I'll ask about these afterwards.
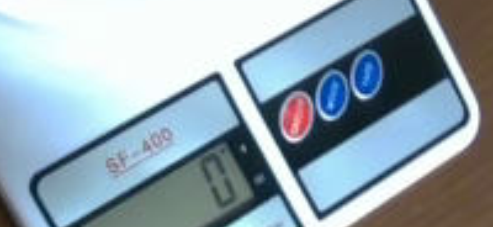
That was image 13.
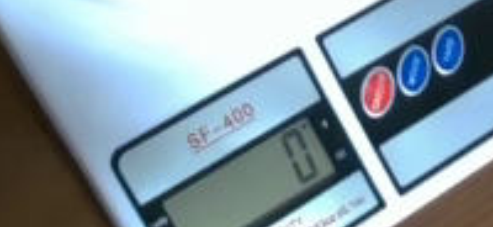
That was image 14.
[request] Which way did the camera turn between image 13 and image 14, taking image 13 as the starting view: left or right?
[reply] Left
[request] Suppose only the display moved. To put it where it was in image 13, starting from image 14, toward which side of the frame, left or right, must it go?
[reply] Left
